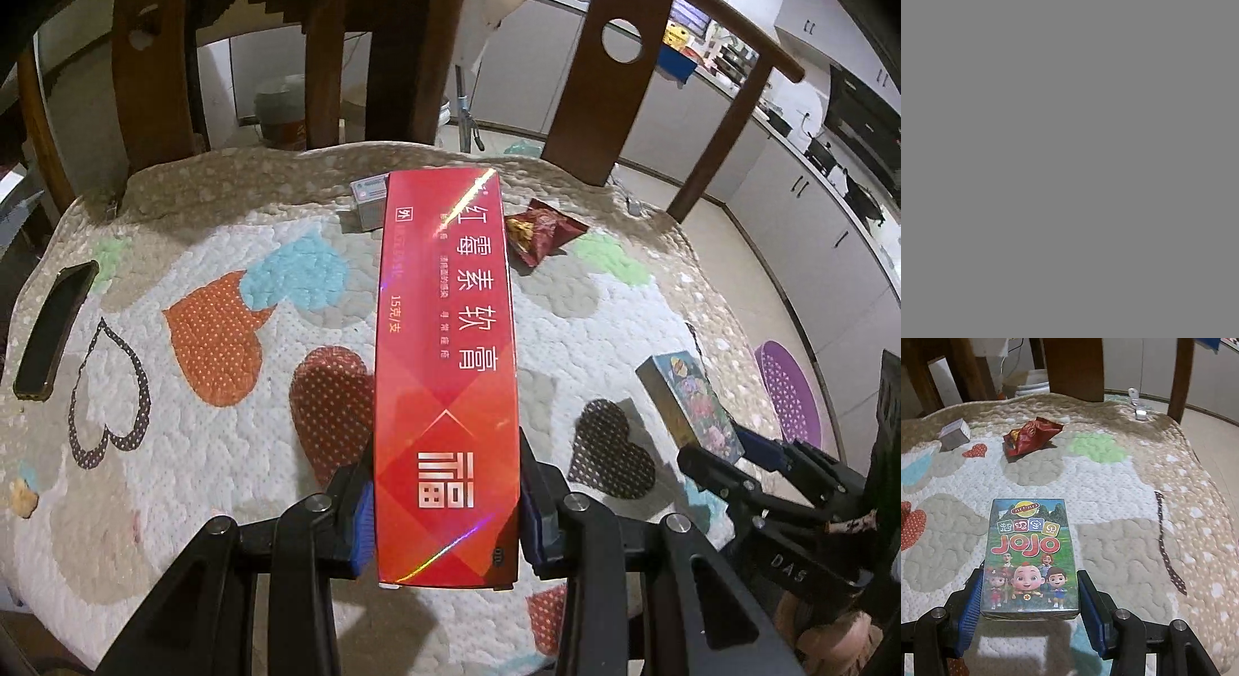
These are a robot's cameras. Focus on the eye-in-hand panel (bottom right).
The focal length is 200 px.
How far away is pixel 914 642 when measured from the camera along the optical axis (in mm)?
43

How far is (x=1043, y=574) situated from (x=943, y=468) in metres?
0.261

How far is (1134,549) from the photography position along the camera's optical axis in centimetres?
18.9

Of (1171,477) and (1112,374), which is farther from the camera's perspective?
(1112,374)

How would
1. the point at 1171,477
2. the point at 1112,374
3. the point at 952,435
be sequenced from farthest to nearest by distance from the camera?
the point at 1112,374
the point at 952,435
the point at 1171,477

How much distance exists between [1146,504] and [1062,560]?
14.6 centimetres

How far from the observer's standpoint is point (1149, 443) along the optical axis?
0.297m

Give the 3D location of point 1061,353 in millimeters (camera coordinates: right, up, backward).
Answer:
(1, 245, -258)

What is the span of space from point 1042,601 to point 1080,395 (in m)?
0.328

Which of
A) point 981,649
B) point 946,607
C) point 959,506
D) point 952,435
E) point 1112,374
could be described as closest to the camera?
point 946,607

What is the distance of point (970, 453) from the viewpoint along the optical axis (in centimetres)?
28.8

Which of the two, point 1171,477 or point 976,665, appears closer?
point 976,665

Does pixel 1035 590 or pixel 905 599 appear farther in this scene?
pixel 905 599

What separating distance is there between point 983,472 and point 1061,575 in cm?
20.5

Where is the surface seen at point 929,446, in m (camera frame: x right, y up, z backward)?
(-0.273, 0.129, -0.322)

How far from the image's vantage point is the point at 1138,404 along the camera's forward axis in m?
0.369

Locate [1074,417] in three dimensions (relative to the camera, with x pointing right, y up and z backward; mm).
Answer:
(14, 155, -333)

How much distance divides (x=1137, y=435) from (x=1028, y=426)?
176 millimetres

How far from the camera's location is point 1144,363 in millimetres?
1154

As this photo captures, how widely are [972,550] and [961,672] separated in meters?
0.125

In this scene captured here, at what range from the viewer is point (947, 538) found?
0.632 feet

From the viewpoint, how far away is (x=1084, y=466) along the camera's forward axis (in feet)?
0.854

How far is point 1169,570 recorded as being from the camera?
0.173 m
